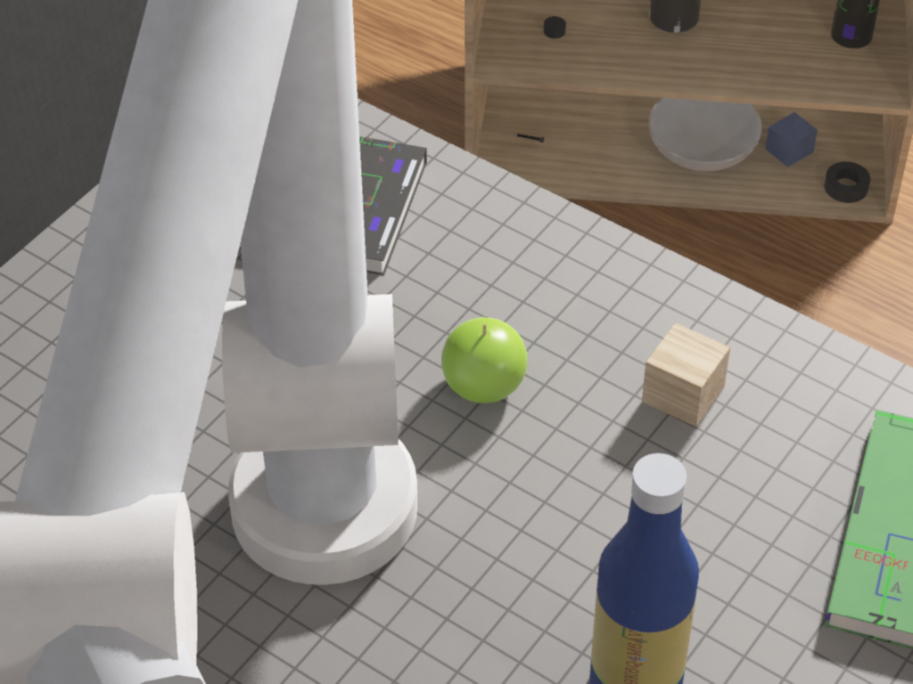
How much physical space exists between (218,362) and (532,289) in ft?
0.80

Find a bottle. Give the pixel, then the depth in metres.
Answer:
(646, 584), 1.180 metres

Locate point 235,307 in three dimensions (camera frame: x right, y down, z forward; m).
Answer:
(-0.139, -0.022, 1.277)

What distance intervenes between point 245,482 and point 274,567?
63 mm

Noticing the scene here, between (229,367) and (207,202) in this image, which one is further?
(229,367)

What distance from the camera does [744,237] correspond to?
2561 mm

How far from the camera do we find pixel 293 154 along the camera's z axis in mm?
1166

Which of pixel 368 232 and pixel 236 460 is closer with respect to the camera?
pixel 236 460

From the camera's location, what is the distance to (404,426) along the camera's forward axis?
4.783ft

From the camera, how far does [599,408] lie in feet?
4.82

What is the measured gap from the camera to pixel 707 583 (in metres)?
1.37

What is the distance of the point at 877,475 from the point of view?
1.40 meters

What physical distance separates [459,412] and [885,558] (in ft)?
1.05

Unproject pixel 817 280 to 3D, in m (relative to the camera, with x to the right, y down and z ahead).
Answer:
(0.447, -0.076, 2.511)

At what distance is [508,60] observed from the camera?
2.49 m

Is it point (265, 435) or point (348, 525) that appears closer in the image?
point (265, 435)

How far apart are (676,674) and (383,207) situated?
0.49 meters

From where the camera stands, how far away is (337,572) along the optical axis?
1.35 meters
